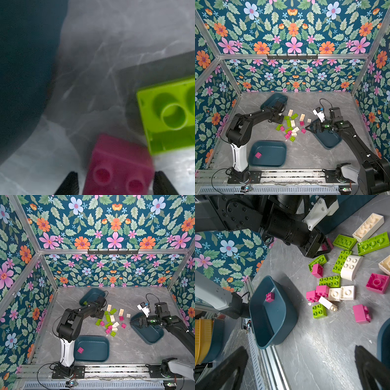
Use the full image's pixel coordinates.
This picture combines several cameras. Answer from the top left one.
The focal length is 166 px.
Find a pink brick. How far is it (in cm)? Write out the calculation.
Location: (118, 183)
Edge pixels: (88, 171), (148, 190)
Size in the image = √((148 − 88)² + (190 − 171)²) = 63 px
True size ≈ 3.1 cm
Depth = focal length × true size / size in the image = 166 × 3.1 / 63 = 8.2 cm
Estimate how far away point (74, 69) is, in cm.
9.6
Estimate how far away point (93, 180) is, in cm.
8.4
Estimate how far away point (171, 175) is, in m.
0.10
